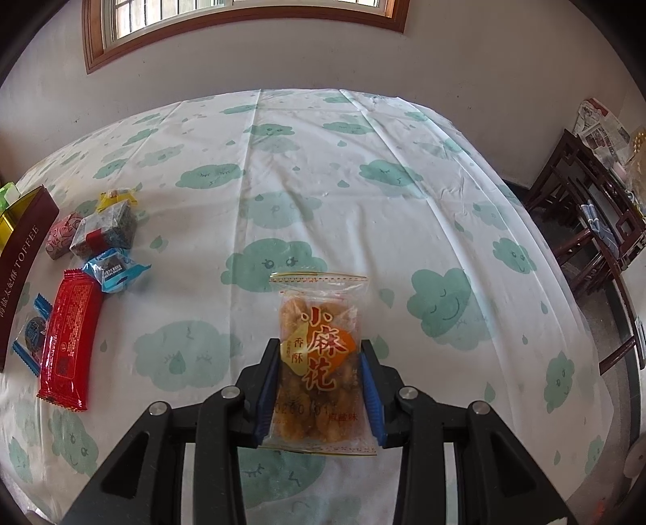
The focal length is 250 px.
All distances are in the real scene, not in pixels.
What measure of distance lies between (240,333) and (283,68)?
1.157 m

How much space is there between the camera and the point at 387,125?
32.3 cm

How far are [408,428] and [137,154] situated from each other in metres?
0.402

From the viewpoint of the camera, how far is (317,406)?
0.097m

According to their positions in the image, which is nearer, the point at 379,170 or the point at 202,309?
the point at 202,309

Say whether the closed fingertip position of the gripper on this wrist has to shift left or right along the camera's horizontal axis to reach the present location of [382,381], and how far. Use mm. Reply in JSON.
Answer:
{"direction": "right", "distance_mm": 23}

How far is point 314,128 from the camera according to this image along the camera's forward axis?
288mm

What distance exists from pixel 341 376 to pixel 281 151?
0.238m

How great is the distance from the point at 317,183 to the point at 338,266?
0.093 metres

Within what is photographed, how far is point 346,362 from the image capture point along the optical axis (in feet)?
0.344

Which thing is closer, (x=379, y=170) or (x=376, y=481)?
(x=376, y=481)

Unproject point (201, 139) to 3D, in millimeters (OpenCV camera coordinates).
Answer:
(-152, -182, 261)

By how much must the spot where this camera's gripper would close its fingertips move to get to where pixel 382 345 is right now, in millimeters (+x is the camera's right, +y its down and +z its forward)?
(37, 2, 9)

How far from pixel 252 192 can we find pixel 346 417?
0.186 m

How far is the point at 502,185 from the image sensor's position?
0.271 m

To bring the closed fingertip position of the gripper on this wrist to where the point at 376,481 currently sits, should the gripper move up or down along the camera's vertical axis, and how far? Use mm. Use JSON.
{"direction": "down", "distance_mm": 69}

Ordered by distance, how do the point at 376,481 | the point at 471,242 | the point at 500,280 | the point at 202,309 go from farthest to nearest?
the point at 471,242
the point at 500,280
the point at 202,309
the point at 376,481

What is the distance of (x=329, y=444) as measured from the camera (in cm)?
9.1

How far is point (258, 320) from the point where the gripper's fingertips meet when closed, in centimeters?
4.0

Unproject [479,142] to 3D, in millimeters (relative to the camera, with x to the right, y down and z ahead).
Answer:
(994, -839, 1113)

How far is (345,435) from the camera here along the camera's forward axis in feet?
0.305

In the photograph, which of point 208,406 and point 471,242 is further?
point 471,242

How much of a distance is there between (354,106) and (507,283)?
14.99 inches

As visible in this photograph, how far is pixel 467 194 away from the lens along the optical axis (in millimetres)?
239

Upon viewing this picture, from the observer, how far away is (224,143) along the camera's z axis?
0.254 metres

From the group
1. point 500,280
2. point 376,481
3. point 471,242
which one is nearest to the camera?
point 376,481

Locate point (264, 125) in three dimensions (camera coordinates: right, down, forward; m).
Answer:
(-0.073, -0.211, 0.287)
